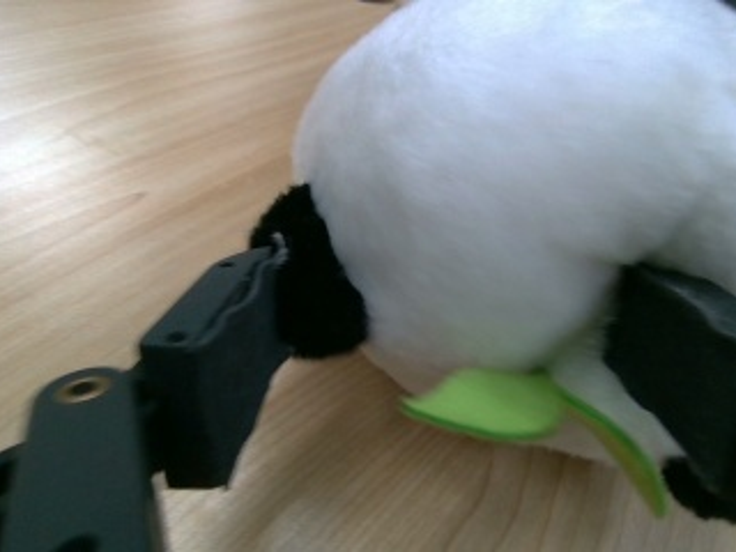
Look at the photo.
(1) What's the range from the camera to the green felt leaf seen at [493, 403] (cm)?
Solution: 9.1 cm.
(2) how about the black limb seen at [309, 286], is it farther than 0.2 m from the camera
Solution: No.
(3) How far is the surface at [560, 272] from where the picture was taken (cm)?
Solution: 8.9 cm.
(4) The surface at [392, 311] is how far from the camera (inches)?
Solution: 3.8 in.
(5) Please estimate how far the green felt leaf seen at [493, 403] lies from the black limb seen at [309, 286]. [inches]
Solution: 1.6 in.
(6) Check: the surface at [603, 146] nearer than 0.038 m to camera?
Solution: No.
